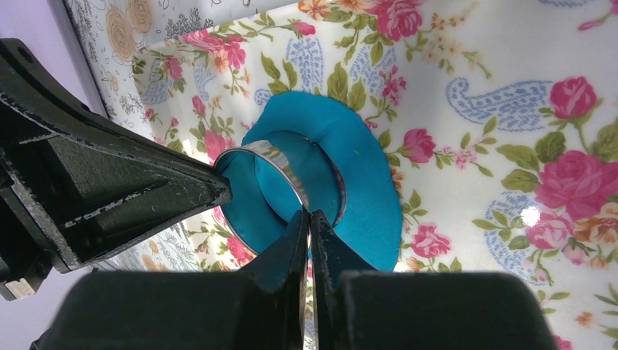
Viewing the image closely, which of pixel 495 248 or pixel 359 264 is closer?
pixel 359 264

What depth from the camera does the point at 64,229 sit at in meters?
0.141

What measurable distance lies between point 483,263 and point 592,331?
4.5 cm

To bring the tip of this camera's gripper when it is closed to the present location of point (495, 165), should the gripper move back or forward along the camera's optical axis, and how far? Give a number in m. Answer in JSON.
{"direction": "back", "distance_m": 0.026}

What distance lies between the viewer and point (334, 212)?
162 millimetres

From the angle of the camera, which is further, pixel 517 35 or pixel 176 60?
pixel 176 60

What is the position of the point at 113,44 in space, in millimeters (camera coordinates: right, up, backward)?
(-165, 111, -258)

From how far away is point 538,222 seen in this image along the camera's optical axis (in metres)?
0.122

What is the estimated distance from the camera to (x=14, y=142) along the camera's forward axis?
4.95 inches

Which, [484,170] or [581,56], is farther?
[484,170]

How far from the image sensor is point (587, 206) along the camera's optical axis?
4.36 inches

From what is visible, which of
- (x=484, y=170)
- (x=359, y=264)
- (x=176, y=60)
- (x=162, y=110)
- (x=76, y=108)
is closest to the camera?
(x=359, y=264)

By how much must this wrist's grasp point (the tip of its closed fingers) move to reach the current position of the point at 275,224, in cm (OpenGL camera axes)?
(-2.2, -1.0, -4.5)

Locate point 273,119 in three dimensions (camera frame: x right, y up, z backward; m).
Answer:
(-0.022, 0.033, -0.178)

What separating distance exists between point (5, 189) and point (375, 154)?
0.156 metres

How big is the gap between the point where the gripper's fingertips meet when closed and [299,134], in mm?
47

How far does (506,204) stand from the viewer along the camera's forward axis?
0.414 ft

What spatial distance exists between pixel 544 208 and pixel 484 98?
0.048 m

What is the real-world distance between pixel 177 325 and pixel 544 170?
0.427 ft

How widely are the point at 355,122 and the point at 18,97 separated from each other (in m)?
0.137

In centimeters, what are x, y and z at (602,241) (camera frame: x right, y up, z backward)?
(10.5, -2.3, -11.3)

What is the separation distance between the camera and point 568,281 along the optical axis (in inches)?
4.88

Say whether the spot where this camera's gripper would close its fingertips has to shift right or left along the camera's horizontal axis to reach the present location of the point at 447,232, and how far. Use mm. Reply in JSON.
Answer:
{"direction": "right", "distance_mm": 64}

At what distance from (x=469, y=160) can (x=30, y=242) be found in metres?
0.196

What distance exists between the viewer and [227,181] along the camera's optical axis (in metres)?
0.179

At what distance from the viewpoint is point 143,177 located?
0.158 meters

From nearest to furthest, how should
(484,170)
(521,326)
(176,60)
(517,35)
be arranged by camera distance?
(521,326), (517,35), (484,170), (176,60)
